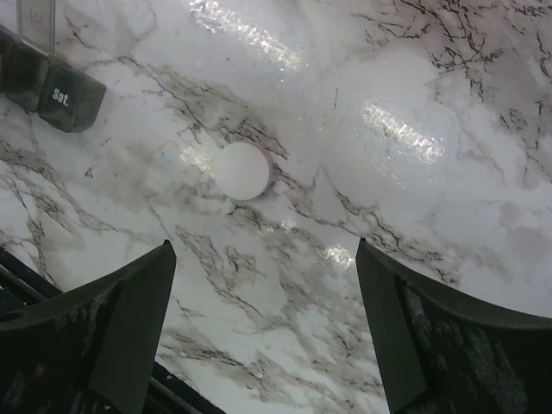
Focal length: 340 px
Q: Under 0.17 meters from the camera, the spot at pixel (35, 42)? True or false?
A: False.
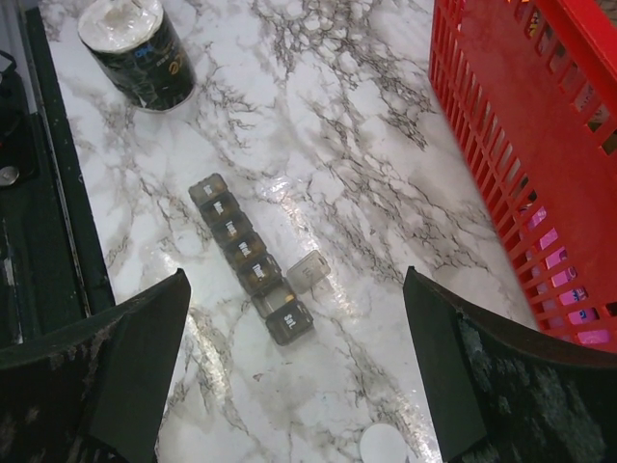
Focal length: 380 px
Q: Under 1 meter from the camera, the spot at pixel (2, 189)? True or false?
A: True.
